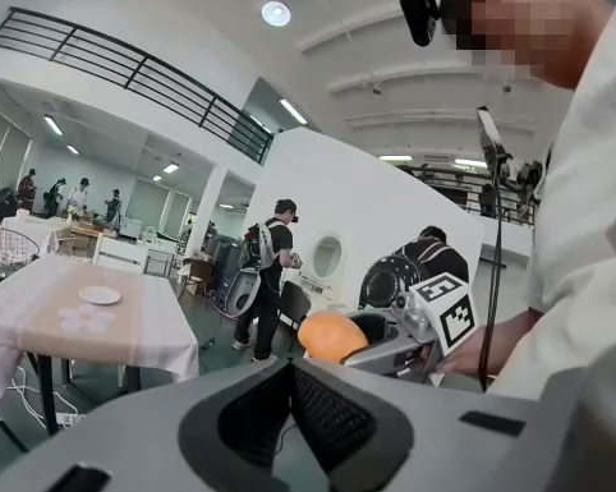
Prompt: So which is further, pixel x=252, y=233 or the food located at x=330, y=336?
Response: pixel x=252, y=233

Prompt: Depth comparison between pixel x=262, y=187 and pixel x=249, y=350: which is farther?
Response: pixel x=262, y=187

Prompt: Check if pixel x=206, y=160 is closer to camera than pixel x=450, y=230.
Response: No

Prompt: If I'm looking through this camera, how far away is pixel x=366, y=222? Report lengths in feet. Round it.
Response: 8

Prompt: Pixel x=219, y=304 is how far from the camera? Report lengths in feet. Round it.
Response: 9

Prompt: I'm wondering how far the food located at x=330, y=336 is from pixel x=252, y=233. Report lengths in feet. Round it.
Response: 5

Prompt: Between pixel x=450, y=230 and pixel x=262, y=187, how far is it? Report lengths in feet. Round it.
Response: 11

